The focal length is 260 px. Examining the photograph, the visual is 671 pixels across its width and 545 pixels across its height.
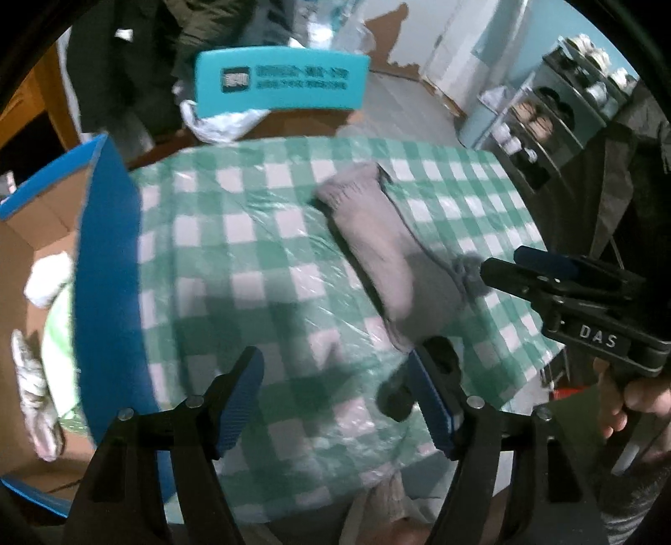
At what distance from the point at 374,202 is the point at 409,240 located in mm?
56

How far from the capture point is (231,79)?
1.062 ft

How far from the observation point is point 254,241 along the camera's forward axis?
25.1 centimetres

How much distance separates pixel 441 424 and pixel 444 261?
0.25 metres

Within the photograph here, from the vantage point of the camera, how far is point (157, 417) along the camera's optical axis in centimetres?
6.3

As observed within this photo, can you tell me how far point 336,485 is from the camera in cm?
17.0

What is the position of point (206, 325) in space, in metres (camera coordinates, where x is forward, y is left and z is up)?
(0.202, 0.110, -0.036)

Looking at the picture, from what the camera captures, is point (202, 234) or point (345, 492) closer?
point (345, 492)

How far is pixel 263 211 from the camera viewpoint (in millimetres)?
265

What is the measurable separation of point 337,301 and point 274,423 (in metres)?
0.13

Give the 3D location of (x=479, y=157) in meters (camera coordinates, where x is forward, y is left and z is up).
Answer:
(0.396, -0.280, 0.242)

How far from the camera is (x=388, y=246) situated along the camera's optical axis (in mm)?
244

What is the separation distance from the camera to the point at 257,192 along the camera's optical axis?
0.27m

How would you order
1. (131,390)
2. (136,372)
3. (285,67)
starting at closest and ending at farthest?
1. (131,390)
2. (136,372)
3. (285,67)

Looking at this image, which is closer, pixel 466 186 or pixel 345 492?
pixel 345 492

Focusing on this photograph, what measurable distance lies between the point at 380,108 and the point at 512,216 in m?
1.02

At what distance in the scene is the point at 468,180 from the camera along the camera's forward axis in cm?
37.5
